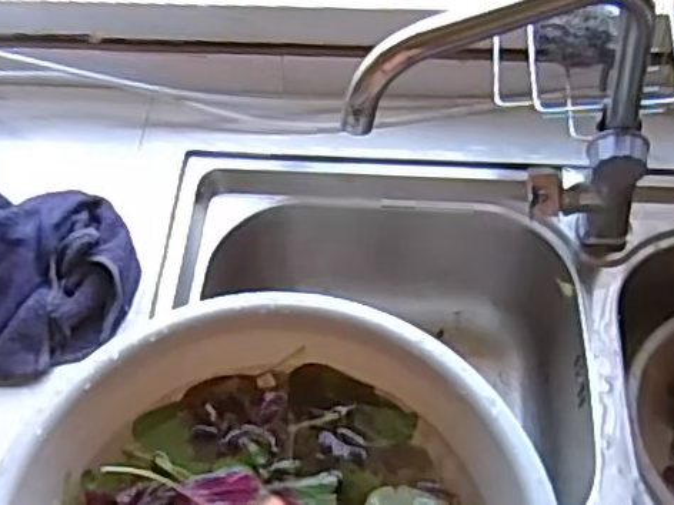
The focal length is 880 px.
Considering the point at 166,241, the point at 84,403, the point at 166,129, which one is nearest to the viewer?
the point at 84,403

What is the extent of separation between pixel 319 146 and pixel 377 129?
5.8cm

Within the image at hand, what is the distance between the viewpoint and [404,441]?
24.09 inches

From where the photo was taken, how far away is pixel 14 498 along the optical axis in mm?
513

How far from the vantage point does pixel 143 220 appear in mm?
783

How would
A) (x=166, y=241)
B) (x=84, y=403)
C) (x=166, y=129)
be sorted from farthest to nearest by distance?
(x=166, y=129)
(x=166, y=241)
(x=84, y=403)

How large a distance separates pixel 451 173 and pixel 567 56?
6.32 inches

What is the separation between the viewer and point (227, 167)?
0.822 meters

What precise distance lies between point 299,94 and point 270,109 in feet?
0.110

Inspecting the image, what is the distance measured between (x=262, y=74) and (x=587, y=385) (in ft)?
1.393

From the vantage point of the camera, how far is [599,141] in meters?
0.668

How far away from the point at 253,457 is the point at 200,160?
0.338 m

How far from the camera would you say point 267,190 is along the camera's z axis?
0.835 meters

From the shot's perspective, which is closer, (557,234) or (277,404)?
(277,404)

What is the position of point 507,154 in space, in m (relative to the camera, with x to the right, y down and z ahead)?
(0.158, -0.091, 0.824)

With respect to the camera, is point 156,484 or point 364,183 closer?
point 156,484

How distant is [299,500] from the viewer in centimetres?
56.4

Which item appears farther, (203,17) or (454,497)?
(203,17)

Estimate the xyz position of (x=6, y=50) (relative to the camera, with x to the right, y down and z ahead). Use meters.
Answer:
(-0.322, -0.197, 0.847)

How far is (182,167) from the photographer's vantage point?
819 mm

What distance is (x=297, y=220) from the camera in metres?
0.831

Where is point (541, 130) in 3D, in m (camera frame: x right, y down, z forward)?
(0.188, -0.112, 0.819)

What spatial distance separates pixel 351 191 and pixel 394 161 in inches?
1.97
